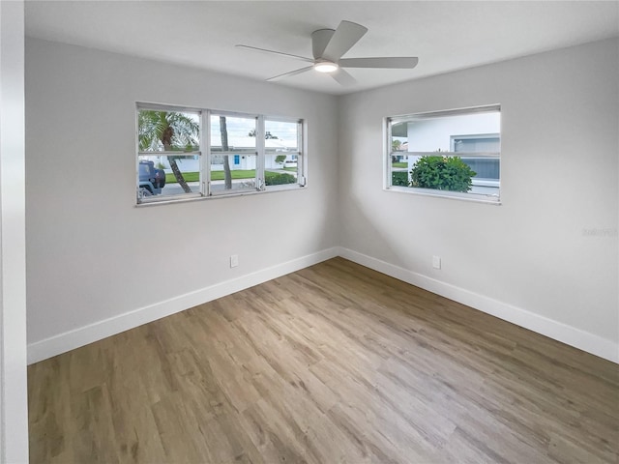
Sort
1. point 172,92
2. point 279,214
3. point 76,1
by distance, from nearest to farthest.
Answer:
point 76,1
point 172,92
point 279,214

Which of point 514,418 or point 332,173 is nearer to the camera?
point 514,418

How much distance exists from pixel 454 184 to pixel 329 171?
1.77 m

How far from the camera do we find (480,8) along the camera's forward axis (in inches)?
76.8

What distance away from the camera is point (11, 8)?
54 cm

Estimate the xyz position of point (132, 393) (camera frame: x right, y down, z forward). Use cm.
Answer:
(-122, 111, 225)

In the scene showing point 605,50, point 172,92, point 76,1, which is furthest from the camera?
point 172,92

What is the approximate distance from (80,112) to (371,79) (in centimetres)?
284

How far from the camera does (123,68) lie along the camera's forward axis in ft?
9.20

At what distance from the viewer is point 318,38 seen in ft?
7.47

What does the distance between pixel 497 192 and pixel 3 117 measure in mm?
3654

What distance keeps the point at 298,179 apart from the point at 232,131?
3.76ft

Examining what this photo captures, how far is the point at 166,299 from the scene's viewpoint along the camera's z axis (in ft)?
10.9

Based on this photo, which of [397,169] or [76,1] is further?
[397,169]

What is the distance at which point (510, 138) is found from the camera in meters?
3.02

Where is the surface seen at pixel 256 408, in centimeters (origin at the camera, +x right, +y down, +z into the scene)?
(-34, 115, 213)

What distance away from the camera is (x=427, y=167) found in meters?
3.89

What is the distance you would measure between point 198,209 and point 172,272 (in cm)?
70

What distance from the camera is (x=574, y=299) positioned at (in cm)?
276

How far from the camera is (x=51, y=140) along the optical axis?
2514 mm

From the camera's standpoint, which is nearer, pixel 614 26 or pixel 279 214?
pixel 614 26

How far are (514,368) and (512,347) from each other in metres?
0.32

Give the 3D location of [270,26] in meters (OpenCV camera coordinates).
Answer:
(-0.27, -1.39, 2.22)
